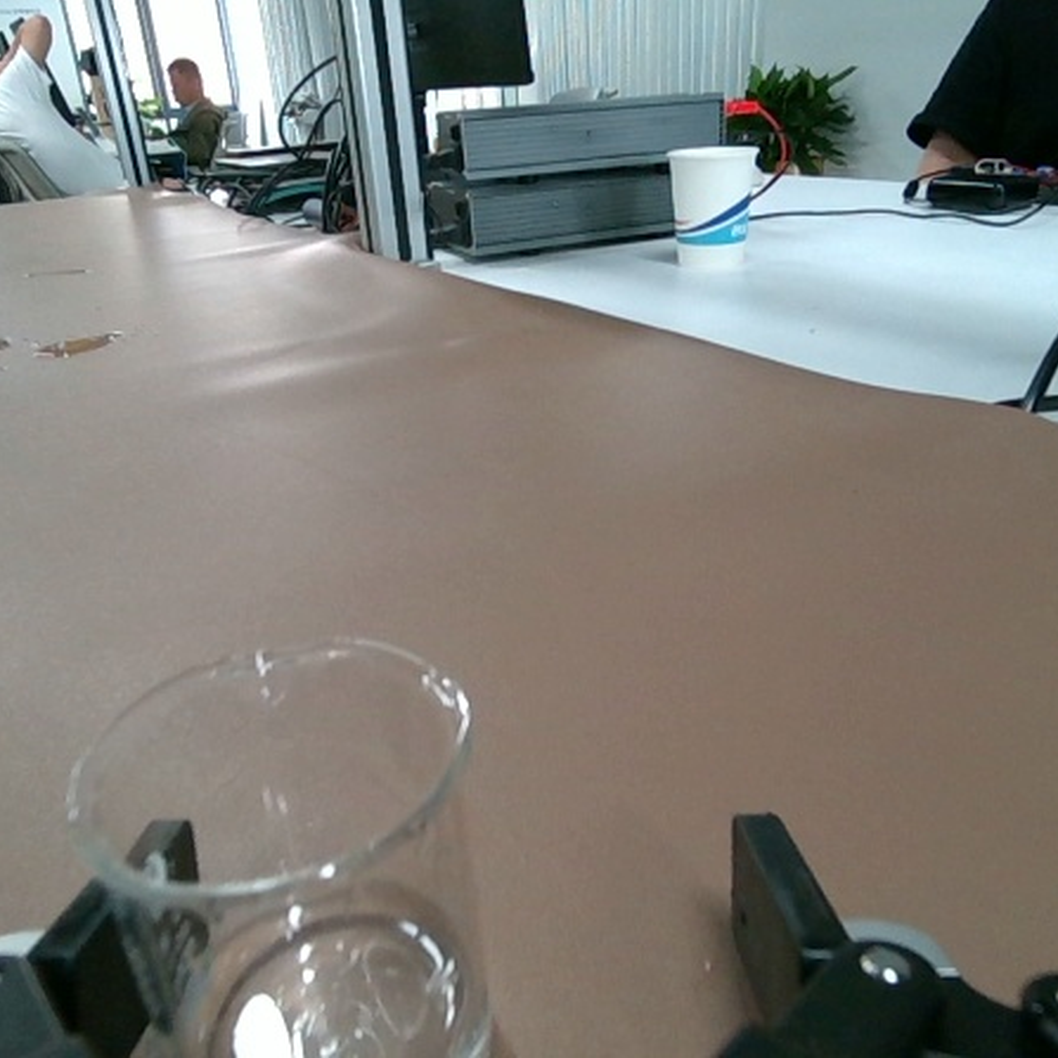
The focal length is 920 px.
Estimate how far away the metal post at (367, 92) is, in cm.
65.9
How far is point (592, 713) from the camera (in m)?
0.21
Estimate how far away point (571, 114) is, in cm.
78.5
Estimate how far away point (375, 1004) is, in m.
0.13
